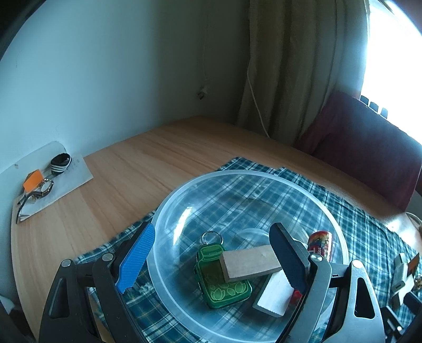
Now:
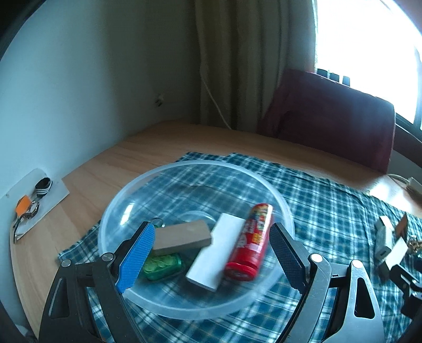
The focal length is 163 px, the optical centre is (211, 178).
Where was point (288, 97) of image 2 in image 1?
[332, 120]
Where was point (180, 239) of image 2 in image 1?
[257, 266]
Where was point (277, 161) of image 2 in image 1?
[321, 183]
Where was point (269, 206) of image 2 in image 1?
[329, 234]
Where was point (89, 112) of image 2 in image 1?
[127, 90]
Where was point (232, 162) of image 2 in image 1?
[285, 178]
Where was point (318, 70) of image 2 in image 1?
[362, 97]
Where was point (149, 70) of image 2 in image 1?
[197, 60]
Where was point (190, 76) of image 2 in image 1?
[234, 76]
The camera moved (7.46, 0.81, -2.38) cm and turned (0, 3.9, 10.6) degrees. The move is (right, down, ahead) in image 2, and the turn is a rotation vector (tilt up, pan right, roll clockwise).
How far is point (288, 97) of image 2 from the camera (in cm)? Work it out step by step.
Same point in image 1: (332, 120)
Lens distortion: too large to triangulate
Estimated depth ≈ 45.2 cm
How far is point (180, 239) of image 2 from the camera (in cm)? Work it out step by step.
Same point in image 1: (257, 266)
Lens distortion: too large to triangulate
Estimated depth ≈ 14.8 cm
